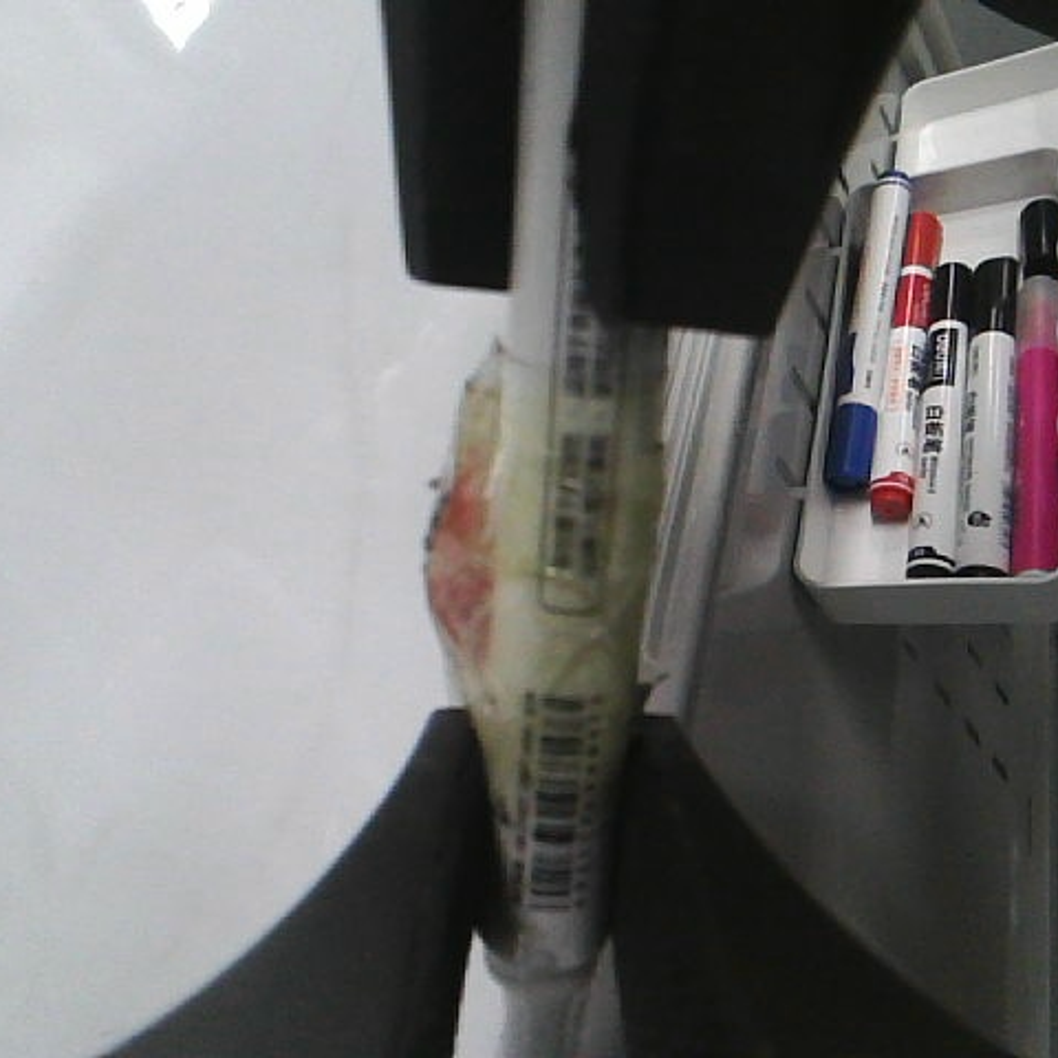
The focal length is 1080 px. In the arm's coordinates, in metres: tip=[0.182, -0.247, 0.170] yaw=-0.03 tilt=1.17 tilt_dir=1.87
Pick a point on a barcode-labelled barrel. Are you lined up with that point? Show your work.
Barcode-labelled barrel: at (569, 664)
Going straight down, the gripper lands at: (552, 794)
Offset right in the picture ~ 0.019 m
Offset up in the picture ~ -0.002 m
Picture right, in the arm's axes = (cos(yaw), sin(yaw)) = (cos(-0.03), sin(-0.03)) = (1.000, -0.030)
Picture up, in the arm's axes = (-sin(yaw), cos(yaw)) = (0.030, 1.000)
Move = offset right * picture right + offset up * picture up = 0.019 * (1.000, -0.030) + (-0.002) * (0.030, 1.000) = (0.019, -0.003) m
Goal = tip + move = (0.182, -0.247) + (0.019, -0.003) = (0.201, -0.250) m
Distance to move = sqrt(0.019**2 + (-0.003)**2) = 0.019 m
Lined up (within 0.02 m)? 0.019 < 0.02, so yes
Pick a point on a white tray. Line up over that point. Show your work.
White tray: at (940, 600)
Going straight down, the gripper lands at: (552, 794)
Offset right in the picture ~ 0.000 m
Offset up in the picture ~ 0.147 m
Picture right, in the arm's axes = (cos(yaw), sin(yaw)) = (cos(-0.03), sin(-0.03)) = (1.000, -0.030)
Picture up, in the arm's axes = (-sin(yaw), cos(yaw)) = (0.030, 1.000)
Move = offset right * picture right + offset up * picture up = 0.000 * (1.000, -0.030) + 0.147 * (0.030, 1.000) = (0.004, 0.147) m
Goal = tip + move = (0.182, -0.247) + (0.004, 0.147) = (0.186, -0.100) m
Distance to move = sqrt(0.004**2 + 0.147**2) = 0.147 m
Lined up to begin with (within 0.02 m)? 0.147 >= 0.02, so no
